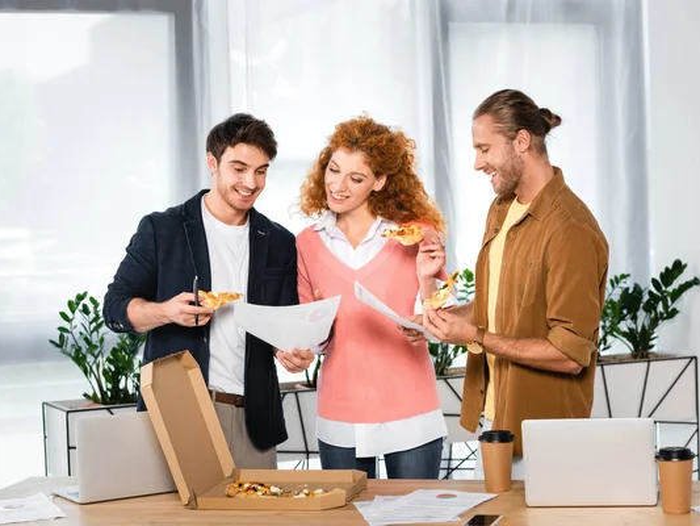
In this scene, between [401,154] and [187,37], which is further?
[187,37]

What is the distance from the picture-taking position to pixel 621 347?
910cm

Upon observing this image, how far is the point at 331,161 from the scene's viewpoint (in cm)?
501

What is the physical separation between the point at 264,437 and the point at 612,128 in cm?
468

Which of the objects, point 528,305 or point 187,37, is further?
point 187,37

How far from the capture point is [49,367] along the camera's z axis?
309 inches

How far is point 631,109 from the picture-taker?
9.06 meters

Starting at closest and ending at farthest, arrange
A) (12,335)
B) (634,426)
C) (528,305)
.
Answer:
(634,426), (528,305), (12,335)

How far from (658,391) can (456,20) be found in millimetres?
2043

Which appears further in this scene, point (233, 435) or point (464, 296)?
point (464, 296)

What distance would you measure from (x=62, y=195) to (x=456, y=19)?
217cm

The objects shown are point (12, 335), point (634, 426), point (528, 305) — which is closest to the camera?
point (634, 426)

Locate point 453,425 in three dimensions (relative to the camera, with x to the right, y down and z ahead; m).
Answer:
(0.44, 0.69, 7.63)

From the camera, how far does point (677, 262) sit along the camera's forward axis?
27.0ft

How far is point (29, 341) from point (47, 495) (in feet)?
12.0

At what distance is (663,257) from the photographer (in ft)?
28.5

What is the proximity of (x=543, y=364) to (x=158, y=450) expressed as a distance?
0.94m

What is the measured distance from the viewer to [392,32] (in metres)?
8.47

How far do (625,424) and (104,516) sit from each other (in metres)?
1.13

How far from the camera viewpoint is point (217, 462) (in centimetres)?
426

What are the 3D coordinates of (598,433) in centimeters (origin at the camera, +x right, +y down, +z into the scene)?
(51, 35, 371)

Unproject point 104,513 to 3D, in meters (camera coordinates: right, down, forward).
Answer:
(-0.53, 0.54, 3.89)

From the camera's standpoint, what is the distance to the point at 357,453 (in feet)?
15.6
